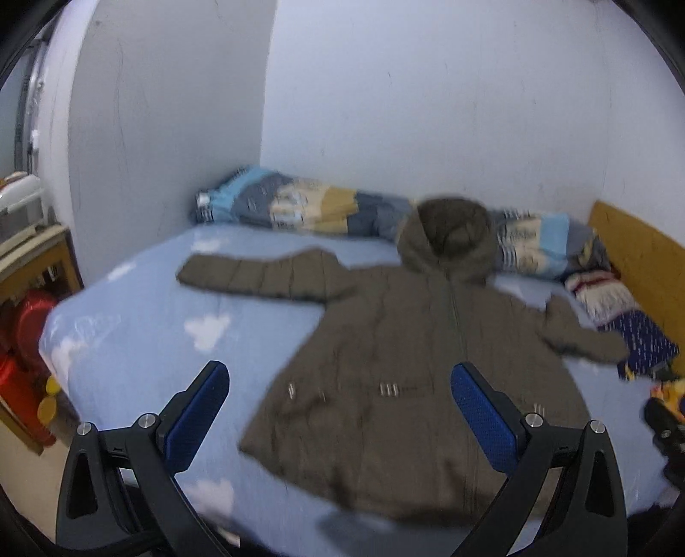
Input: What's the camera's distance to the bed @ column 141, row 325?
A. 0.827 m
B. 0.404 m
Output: B
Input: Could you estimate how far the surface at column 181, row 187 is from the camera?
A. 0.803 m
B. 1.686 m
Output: A
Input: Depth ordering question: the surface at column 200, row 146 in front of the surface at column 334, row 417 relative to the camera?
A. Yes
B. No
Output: B
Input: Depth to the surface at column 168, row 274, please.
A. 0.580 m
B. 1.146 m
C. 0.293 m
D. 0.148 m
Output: A
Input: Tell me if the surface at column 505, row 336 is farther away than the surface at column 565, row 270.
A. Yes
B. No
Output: B
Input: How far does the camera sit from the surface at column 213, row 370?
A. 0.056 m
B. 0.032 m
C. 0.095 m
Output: C
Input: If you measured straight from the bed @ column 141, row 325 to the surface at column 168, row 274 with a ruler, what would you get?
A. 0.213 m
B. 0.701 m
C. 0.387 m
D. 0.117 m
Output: A
